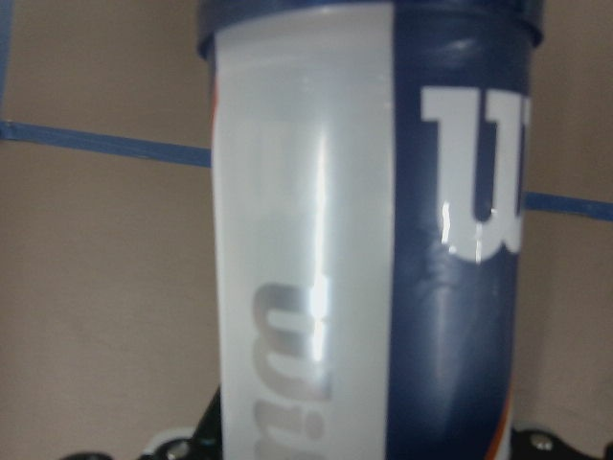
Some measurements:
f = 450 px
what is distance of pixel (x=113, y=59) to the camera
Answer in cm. 24.1 centimeters
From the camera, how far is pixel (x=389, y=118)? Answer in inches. 3.8 inches
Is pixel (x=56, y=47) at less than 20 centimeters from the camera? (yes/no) No
